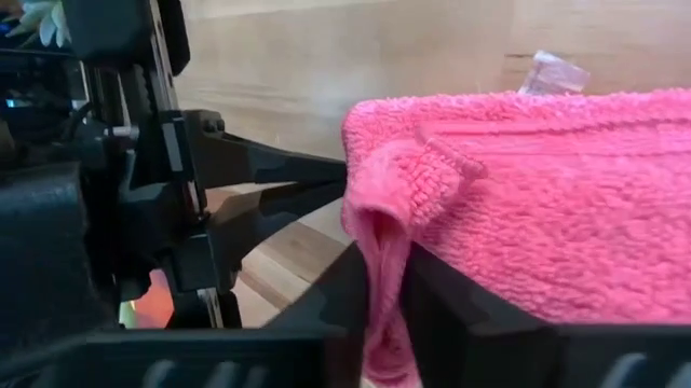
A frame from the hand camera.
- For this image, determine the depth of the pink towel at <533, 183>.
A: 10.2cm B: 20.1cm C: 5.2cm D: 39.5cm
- A
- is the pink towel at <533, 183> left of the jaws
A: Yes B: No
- B
